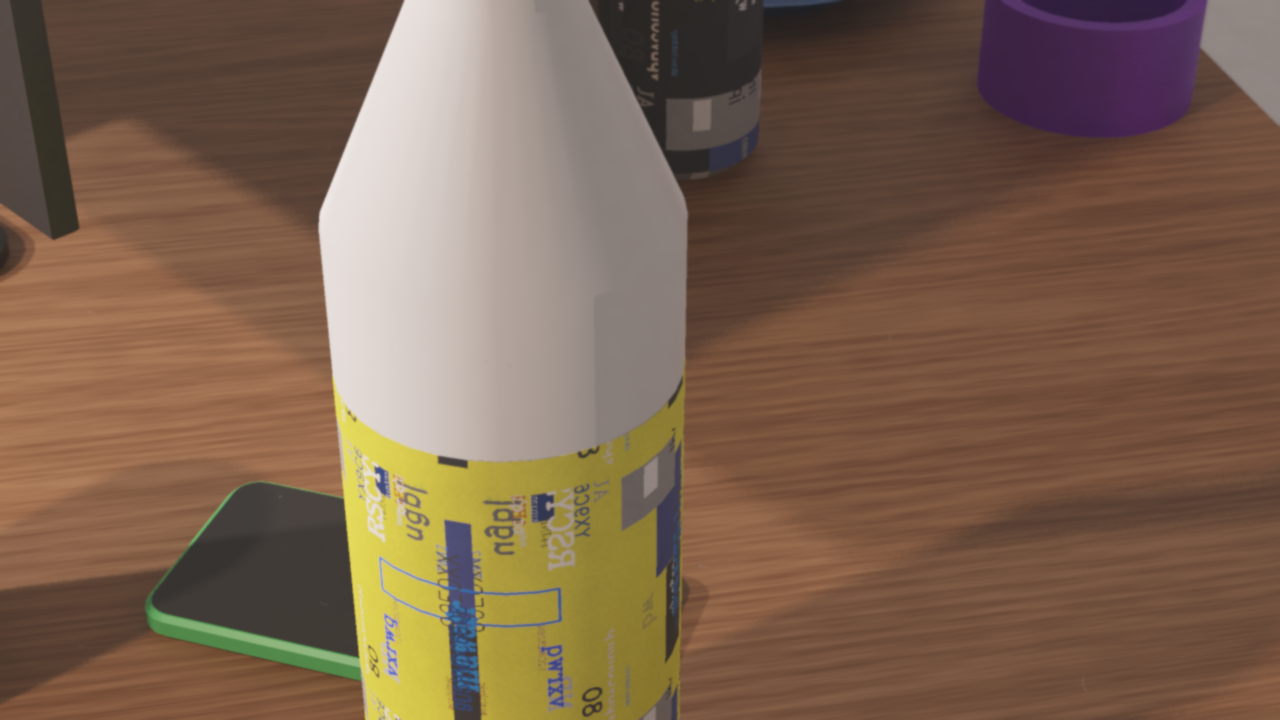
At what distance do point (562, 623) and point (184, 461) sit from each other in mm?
262

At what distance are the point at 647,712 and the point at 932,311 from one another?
0.306m

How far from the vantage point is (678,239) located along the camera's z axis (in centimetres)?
42.3

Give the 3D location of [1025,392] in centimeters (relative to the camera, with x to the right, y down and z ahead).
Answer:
(13.1, 1.1, 70.6)

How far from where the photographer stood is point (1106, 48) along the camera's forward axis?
0.839 metres

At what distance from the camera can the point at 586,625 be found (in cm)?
45.0

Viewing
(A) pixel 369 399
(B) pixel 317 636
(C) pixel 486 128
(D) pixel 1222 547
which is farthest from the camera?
(D) pixel 1222 547

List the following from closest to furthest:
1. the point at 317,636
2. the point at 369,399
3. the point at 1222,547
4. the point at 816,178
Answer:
1. the point at 369,399
2. the point at 317,636
3. the point at 1222,547
4. the point at 816,178

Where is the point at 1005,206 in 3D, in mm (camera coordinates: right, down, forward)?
(142, -60, 813)

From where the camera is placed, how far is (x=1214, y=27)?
3132mm

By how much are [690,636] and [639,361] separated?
198 millimetres

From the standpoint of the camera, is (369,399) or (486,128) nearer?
(486,128)

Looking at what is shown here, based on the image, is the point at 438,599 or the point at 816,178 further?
the point at 816,178

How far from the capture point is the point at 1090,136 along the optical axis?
2.825ft

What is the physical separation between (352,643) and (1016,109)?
414mm

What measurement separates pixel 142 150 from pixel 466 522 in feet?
1.534

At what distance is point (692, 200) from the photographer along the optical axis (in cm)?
81.7

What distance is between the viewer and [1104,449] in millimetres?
679

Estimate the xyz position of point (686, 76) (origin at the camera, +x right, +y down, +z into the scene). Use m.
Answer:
(0.018, -0.109, 0.799)

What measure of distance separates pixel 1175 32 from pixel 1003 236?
0.126m

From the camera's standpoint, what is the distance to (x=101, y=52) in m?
0.927

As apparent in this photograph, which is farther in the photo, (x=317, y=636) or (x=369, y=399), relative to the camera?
(x=317, y=636)

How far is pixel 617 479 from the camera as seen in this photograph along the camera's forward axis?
0.433 meters
